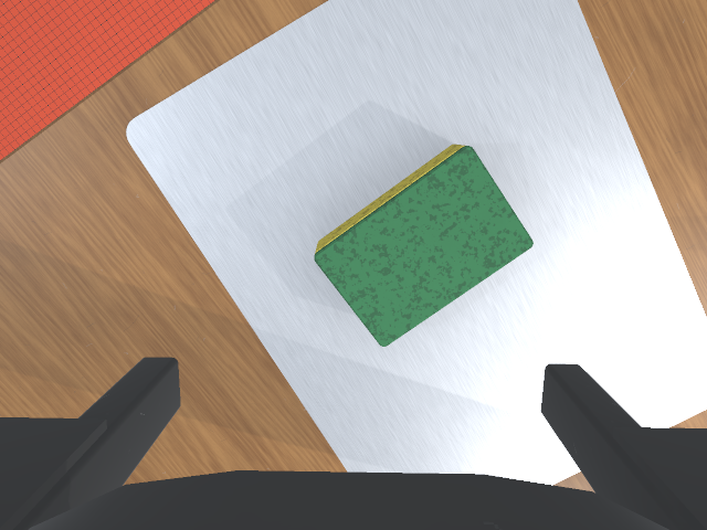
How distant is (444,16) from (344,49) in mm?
59

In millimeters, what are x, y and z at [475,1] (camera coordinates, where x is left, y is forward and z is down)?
(-69, 291, -148)

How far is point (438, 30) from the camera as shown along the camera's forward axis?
0.29 meters

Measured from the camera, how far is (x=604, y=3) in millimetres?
293

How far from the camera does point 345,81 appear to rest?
30.1 centimetres

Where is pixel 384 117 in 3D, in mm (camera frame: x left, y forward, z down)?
(-19, 306, -86)

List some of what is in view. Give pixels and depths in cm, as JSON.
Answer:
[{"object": "sponge", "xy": [422, 244], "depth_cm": 28.5}]

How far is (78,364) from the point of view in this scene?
343 mm

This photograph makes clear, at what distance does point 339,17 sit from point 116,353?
249 millimetres

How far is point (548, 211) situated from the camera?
32.1 cm

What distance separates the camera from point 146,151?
0.31m

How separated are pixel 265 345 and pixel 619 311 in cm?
23.2

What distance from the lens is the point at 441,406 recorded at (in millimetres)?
354

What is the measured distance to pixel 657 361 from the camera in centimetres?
34.8
